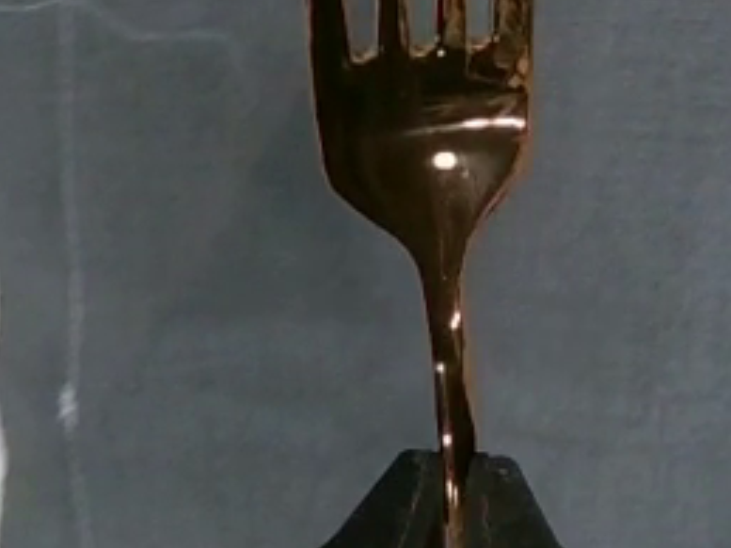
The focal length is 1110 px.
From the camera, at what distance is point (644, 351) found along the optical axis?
6.62 inches

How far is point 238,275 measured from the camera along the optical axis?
18.5 cm

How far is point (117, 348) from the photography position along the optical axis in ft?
0.642

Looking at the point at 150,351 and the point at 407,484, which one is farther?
the point at 150,351

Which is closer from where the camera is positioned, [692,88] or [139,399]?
[692,88]

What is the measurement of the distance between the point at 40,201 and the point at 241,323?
0.129ft

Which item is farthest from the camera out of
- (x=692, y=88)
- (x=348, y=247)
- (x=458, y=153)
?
(x=348, y=247)

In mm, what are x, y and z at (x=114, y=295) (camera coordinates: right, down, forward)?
(-42, 4, 193)

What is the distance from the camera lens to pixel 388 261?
0.582 feet

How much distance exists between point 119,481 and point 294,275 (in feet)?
0.173

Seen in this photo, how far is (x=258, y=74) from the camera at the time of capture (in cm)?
17.6

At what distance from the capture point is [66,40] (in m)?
0.185

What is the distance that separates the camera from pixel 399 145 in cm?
12.6

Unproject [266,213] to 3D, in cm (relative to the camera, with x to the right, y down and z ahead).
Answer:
(-1.5, -0.9, 18.1)

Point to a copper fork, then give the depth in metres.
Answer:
(427,137), 0.126 metres

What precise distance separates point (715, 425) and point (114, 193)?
105 mm

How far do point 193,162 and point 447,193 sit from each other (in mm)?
67

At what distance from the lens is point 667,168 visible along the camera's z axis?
0.527 ft
